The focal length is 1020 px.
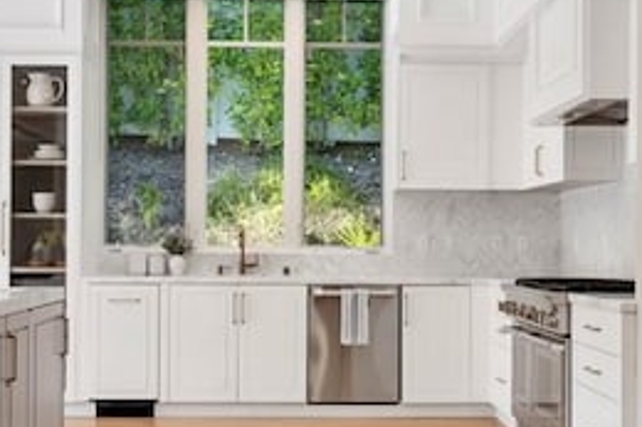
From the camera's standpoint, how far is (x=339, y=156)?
691 centimetres

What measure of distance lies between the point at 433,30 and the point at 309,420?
2.46 m

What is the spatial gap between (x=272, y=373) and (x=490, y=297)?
4.49 feet

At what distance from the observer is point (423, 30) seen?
6.19m

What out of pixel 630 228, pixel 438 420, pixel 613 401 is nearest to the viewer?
pixel 613 401

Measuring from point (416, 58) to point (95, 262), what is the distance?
2357mm

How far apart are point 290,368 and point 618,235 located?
2066 mm

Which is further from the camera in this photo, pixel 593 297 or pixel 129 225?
pixel 129 225

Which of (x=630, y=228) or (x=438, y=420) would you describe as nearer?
(x=630, y=228)

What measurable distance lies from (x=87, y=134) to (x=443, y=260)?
7.93ft

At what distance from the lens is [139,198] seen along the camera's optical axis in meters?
6.84

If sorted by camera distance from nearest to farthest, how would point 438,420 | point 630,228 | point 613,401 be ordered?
1. point 613,401
2. point 630,228
3. point 438,420

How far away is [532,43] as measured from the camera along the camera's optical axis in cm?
541

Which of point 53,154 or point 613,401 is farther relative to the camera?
point 53,154

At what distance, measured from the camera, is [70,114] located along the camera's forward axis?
6.09 m

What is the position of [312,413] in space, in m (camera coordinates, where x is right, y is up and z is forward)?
(-0.05, -1.20, 6.10)

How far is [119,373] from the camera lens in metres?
6.02

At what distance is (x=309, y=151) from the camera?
22.7 feet

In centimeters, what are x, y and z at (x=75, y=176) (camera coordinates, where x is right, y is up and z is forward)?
(-147, 22, 606)

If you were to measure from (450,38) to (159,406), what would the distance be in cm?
283

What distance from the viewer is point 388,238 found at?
6.78 metres

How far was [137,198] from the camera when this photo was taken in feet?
22.5

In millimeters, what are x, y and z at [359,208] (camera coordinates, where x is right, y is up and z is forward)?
(259, 33, 6887)
